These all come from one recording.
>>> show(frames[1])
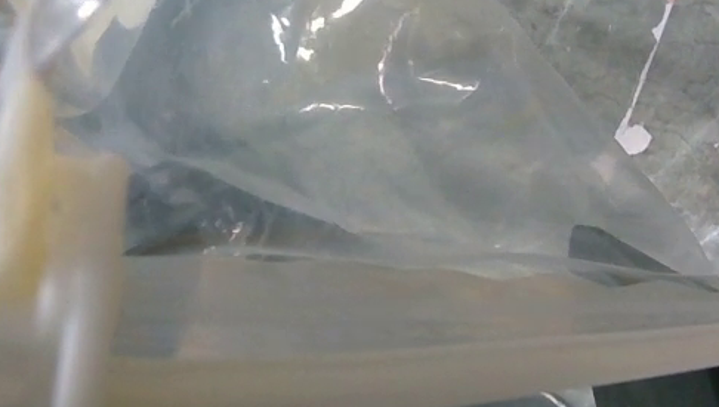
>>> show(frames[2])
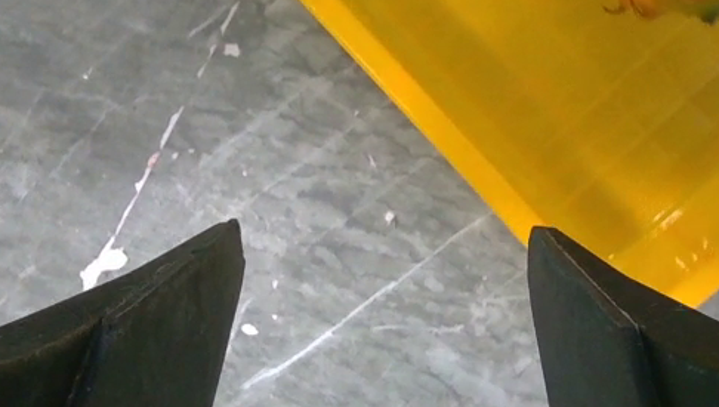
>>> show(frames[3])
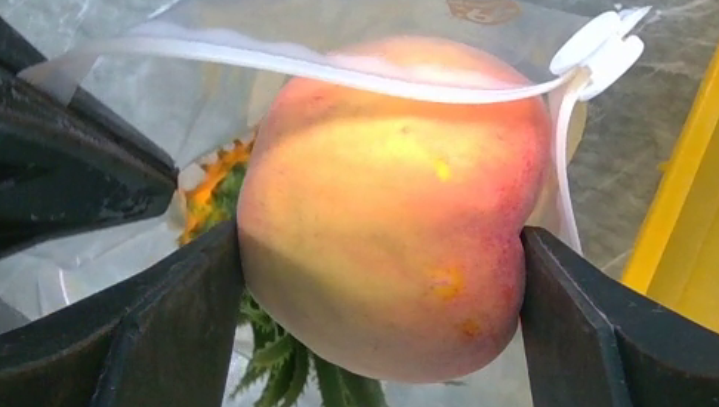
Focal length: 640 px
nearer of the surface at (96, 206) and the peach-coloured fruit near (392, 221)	peach-coloured fruit near (392, 221)
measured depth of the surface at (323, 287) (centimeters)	12.7
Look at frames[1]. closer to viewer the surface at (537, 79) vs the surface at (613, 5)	surface at (613, 5)
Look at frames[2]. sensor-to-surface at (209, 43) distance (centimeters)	31.4
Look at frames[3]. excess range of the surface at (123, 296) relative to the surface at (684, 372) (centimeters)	4.1
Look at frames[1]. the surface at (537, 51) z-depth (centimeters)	27.1
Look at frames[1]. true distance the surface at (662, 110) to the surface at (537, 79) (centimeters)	6.0
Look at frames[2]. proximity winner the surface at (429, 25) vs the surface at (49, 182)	surface at (429, 25)
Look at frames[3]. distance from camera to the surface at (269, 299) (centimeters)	13.8
